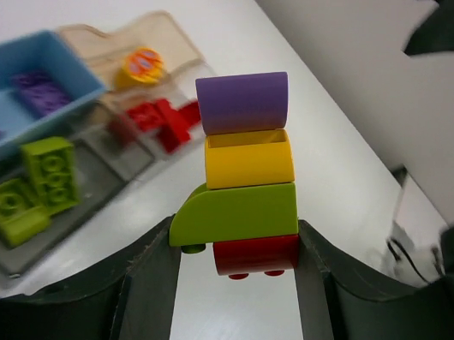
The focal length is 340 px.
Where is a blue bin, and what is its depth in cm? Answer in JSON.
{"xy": [42, 51], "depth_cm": 32.3}
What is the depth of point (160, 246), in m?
0.113
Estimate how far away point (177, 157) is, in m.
0.432
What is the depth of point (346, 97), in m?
0.814
